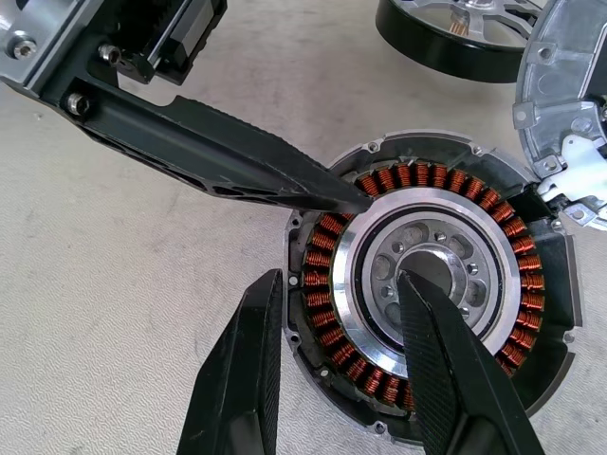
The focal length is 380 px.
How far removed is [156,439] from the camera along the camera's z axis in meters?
0.123

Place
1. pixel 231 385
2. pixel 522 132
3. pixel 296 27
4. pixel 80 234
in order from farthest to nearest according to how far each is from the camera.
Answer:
1. pixel 296 27
2. pixel 80 234
3. pixel 522 132
4. pixel 231 385

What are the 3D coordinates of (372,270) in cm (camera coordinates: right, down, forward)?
(2.2, 1.3, 10.9)

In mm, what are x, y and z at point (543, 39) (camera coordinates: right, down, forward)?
(66, -50, 99)

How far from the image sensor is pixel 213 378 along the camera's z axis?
0.064m

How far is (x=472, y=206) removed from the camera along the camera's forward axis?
10.7 cm

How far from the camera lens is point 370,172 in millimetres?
116

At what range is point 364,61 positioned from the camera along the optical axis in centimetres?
20.1

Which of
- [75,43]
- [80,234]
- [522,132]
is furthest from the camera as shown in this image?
[80,234]

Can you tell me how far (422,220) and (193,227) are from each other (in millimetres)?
93

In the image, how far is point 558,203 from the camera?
0.117m

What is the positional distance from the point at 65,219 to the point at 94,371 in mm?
66

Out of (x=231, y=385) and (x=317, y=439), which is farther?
(x=317, y=439)

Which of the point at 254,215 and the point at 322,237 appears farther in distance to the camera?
the point at 254,215

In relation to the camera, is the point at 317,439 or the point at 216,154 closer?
the point at 216,154

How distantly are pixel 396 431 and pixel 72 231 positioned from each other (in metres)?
0.143

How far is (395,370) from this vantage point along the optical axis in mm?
99

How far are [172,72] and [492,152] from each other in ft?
0.324

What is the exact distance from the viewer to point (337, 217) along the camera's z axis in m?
0.111

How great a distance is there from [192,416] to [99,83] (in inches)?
3.00

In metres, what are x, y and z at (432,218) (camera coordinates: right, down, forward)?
(0.039, -0.002, 0.108)

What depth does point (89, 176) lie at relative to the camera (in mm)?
166

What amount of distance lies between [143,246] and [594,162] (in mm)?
158
